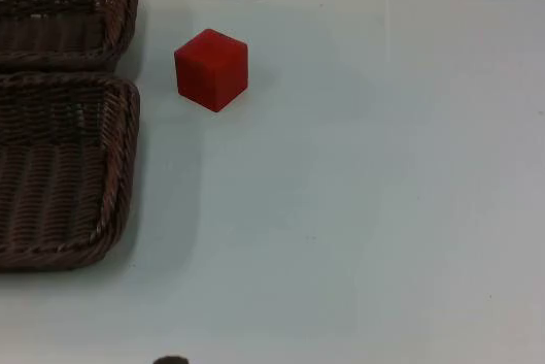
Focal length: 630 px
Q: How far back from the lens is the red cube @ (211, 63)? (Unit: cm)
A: 56.2 centimeters.
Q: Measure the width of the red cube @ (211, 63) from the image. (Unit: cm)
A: 7.6 centimeters.
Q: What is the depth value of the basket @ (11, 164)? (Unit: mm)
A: 537 millimeters.
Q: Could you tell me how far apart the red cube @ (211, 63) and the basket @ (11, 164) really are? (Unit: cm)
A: 19.5 centimeters.
